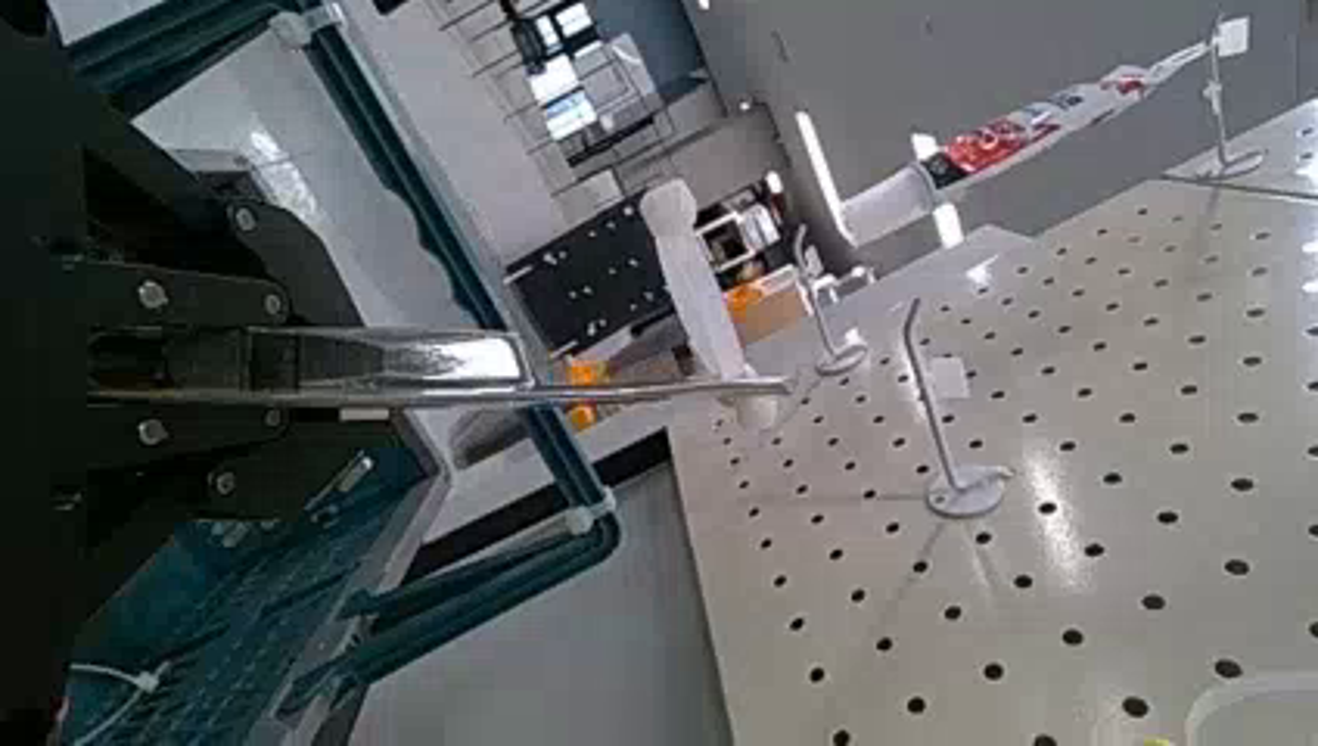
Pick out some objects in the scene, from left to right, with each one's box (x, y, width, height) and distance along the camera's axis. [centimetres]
white metal hook stand: [793, 224, 77, 152]; 46.7 cm
white metal hook stand: [901, 298, 112, 221]; 30.5 cm
white metal hook stand: [1197, 16, 68, 164]; 44.6 cm

